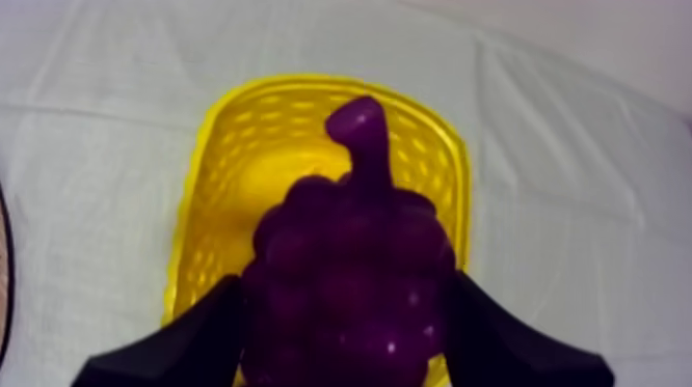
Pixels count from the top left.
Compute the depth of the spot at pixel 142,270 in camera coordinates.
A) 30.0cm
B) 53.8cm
A) 30.0cm
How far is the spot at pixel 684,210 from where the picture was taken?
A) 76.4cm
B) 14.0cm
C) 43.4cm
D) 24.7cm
C) 43.4cm
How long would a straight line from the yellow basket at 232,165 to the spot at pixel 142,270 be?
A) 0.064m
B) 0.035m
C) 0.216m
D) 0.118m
D) 0.118m
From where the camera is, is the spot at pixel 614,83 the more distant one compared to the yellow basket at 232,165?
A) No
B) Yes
B) Yes
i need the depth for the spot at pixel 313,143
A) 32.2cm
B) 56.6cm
A) 32.2cm
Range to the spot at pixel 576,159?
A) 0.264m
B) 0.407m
B) 0.407m
